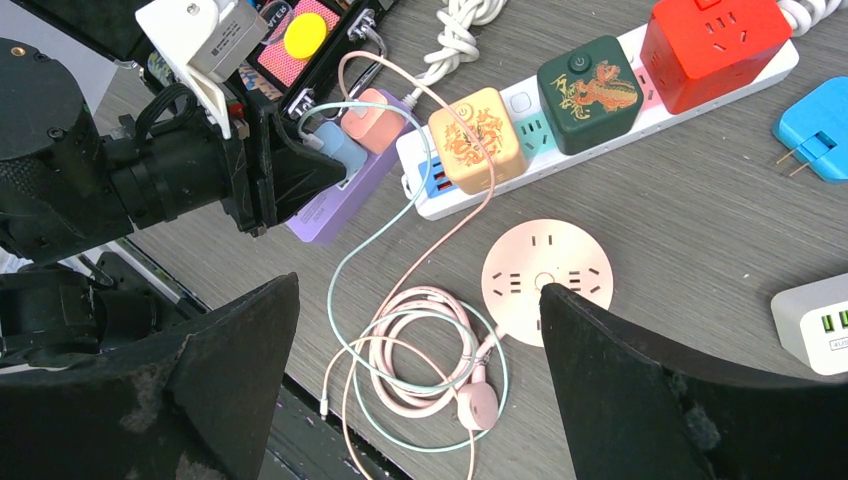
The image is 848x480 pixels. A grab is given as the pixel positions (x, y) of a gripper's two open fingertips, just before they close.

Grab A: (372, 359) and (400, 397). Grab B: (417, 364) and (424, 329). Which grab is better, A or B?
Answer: B

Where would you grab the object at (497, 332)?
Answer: [[411, 358], [416, 328]]

